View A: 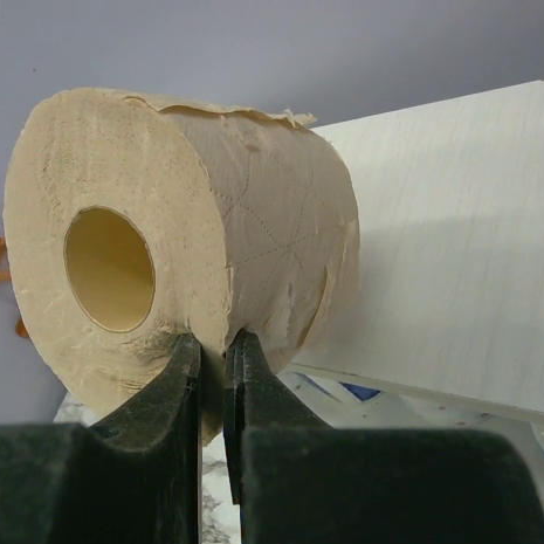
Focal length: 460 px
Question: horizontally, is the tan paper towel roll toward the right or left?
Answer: left

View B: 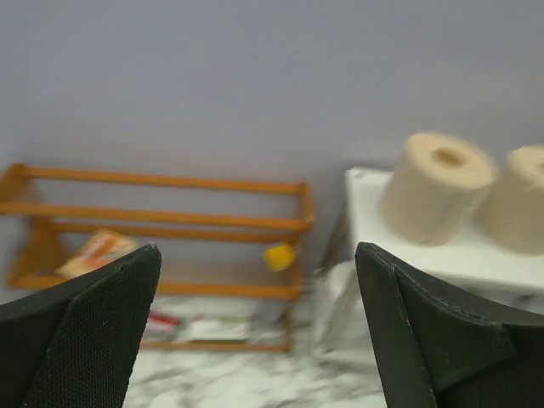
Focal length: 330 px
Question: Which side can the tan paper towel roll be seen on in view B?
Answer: right

